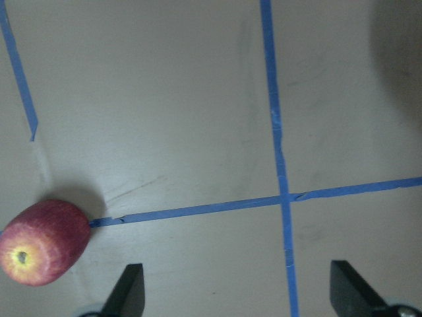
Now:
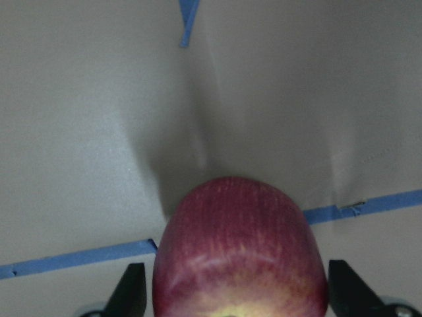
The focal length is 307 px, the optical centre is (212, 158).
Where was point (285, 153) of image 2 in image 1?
[82, 189]
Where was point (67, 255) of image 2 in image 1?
out of view
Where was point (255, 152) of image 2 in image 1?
[67, 188]
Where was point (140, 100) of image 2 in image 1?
[14, 161]
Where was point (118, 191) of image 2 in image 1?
[4, 202]
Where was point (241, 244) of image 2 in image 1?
[33, 224]
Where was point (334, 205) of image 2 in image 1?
[109, 217]
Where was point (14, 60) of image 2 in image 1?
out of view
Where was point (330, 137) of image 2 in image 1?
[101, 183]
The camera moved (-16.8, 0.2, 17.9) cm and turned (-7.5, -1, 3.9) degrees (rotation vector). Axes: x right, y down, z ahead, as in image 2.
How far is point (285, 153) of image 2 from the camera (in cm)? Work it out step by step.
In image 1: (82, 189)
Lens distortion: small
With the camera's turn undone = (82, 189) rotated by (7.5, 1, -3.9) degrees = (90, 157)
Shift in x = 90 − 285 = -195 px
Pixels from centre = 90 − 212 = -122 px
Depth = (focal length × move right − pixels from centre × move ahead) ÷ shift = (307 × (-16.8) − (-122) × 17.9) ÷ (-195) = (-5157.6 − (-2183.8)) ÷ (-195) = -2973.8 ÷ (-195) = 15.3 cm
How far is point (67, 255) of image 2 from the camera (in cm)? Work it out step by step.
In image 1: out of view, so can't triangulate
Estimated depth ≈ 17.7 cm
